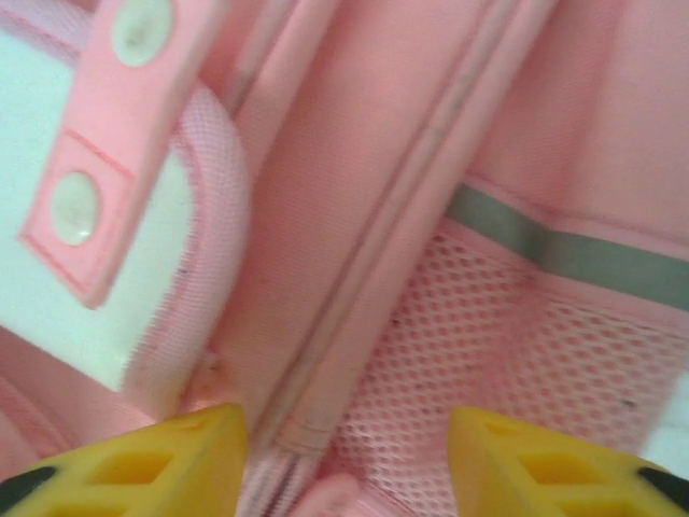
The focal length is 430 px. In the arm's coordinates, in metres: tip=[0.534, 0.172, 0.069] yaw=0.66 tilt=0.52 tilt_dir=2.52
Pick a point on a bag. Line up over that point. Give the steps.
Bag: at (355, 162)
Where the gripper would land: (352, 410)
Gap right in the image ≈ 0.003 m
Gap up in the image ≈ 0.055 m
Image right, in the arm's axes = (cos(yaw), sin(yaw)) = (cos(0.66), sin(0.66)) = (0.790, 0.613)
Image up, in the arm's axes = (-sin(yaw), cos(yaw)) = (-0.613, 0.790)
Move = gap right * image right + gap up * image up = 0.003 * (0.790, 0.613) + 0.055 * (-0.613, 0.790) = (-0.031, 0.045) m
New position = tip + move = (0.534, 0.172) + (-0.031, 0.045) = (0.503, 0.217) m
Length of the move = sqrt((-0.031)^2 + 0.045^2) = 0.055 m
Lined up to begin with (within 0.02 m)? 0.055 >= 0.02, so no
